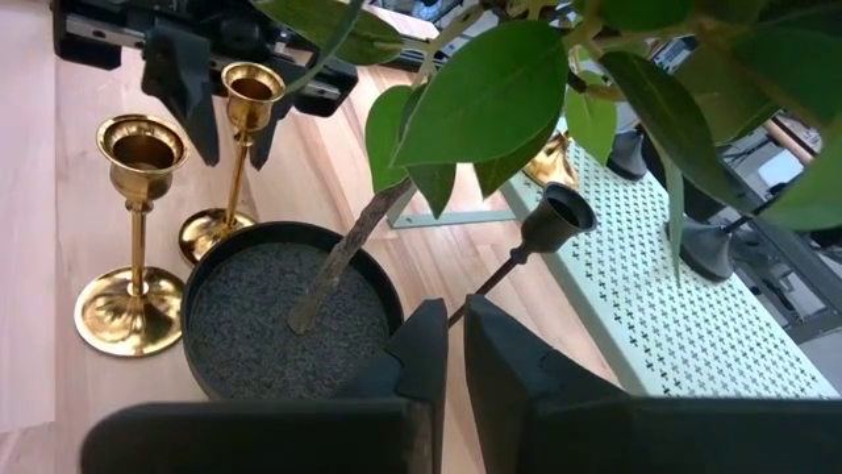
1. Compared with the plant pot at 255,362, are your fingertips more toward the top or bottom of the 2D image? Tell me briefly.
The fingertips are closer to the top edge than the plant pot at 255,362.
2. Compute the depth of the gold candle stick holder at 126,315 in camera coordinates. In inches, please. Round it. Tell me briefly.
Somewhere near 11 in.
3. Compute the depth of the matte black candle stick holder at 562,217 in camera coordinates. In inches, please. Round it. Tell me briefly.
Somewhere near 8 in.
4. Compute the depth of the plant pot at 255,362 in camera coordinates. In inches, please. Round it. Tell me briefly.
Somewhere near 9 in.
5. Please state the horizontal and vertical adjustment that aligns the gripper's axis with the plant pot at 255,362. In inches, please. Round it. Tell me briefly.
Shift it 4 in left and 3 in down.
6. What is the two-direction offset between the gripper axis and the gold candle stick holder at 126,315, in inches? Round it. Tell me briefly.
Correction is 8 in left and 3 in down.
